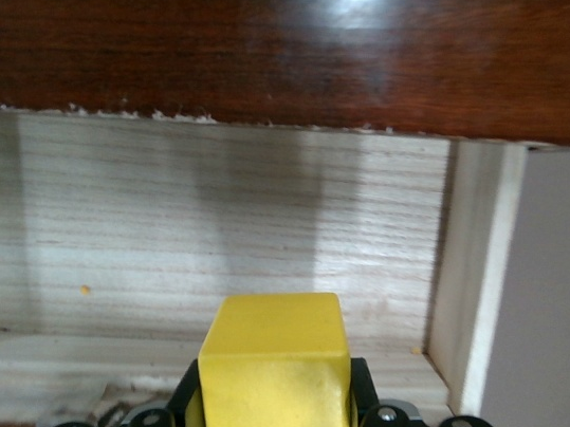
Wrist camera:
[request] What's the straight distance from the pale side wall at (482, 281) over to the small bright yellow cube at (275, 387)?
A. 194 millimetres
B. 113 millimetres
C. 65 millimetres
[reply] B
[request] What's the straight distance from point (262, 198) over to point (486, 169)?
A. 117 millimetres
B. 56 millimetres
[reply] A
[request] What's the straight distance from point (398, 71) over to point (141, 106)?
A. 86 millimetres
B. 174 millimetres
C. 350 millimetres
D. 43 millimetres
[reply] A
[request] What's the straight distance from point (129, 255) over to point (301, 258)?
A. 24 millimetres
B. 99 millimetres
C. 49 millimetres
D. 12 millimetres
[reply] B
[request] Guess how far the small bright yellow cube at (275, 387) is from the lens.
A. 132 millimetres
B. 217 millimetres
[reply] A
[request] Where along the depth axis is the pale side wall at (482, 281), counting from the camera?
A. 186 millimetres
B. 86 millimetres
[reply] A
[request] Can you tell me which is farther away, point (262, 198) or point (486, 169)?
A. point (262, 198)
B. point (486, 169)
[reply] A
